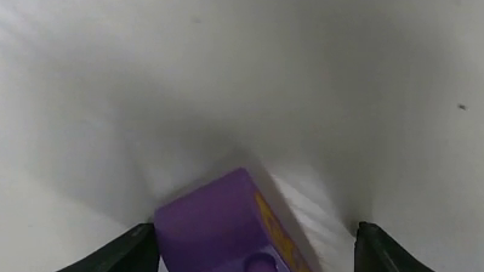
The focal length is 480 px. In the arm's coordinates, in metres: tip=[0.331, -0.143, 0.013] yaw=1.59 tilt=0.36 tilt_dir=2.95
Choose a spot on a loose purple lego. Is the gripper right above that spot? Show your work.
Loose purple lego: pixel (243, 270)
Where the gripper would land: (241, 236)
Gap right in the picture: about 0.000 m
Gap up in the picture: about 0.001 m
Picture right, in the arm's axes = (cos(yaw), sin(yaw)) = (cos(1.59), sin(1.59)) = (-0.019, 1.000)
Picture up, in the arm's axes = (-sin(yaw), cos(yaw)) = (-1.000, -0.019)
Move = gap right * picture right + gap up * picture up = 0.000 * (-0.019, 1.000) + 0.001 * (-1.000, -0.019) = (-0.001, 0.000) m
New position = tip + move = (0.331, -0.143) + (-0.001, 0.000) = (0.330, -0.143) m
Distance to move = sqrt((-0.001)^2 + 0.000^2) = 0.001 m
Lined up (within 0.02 m)? 0.001 < 0.02, so yes
